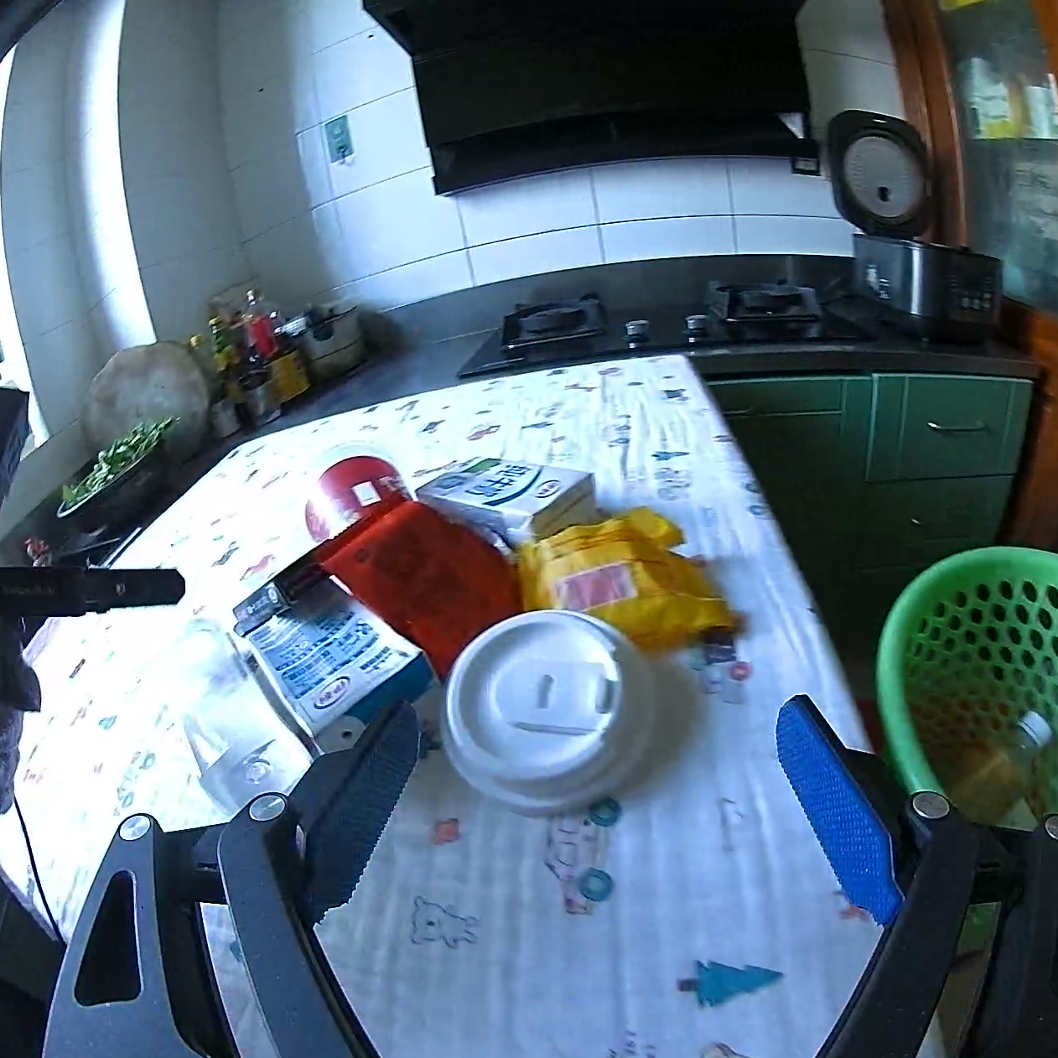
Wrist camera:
Scanning the photo from the right edge inward, does the white lid @ (548, 707) show up later than the bottle @ (1007, 758)?
A: yes
B: no
A
Viewing this image upside down (turned, not mirrored), which side of the white lid @ (548, 707) is the bottle @ (1007, 758) on, right or left?
A: left
B: right
A
If the photo is rotated 90 degrees clockwise, which ends up farther right: the white lid @ (548, 707) or the gas hob @ (662, 324)?
A: the white lid
B: the gas hob
B
With y measured upward from the image's bottom edge, which of the white lid @ (548, 707) or the gas hob @ (662, 324) comes first when sorting by y descending?
A: the gas hob
B: the white lid
A
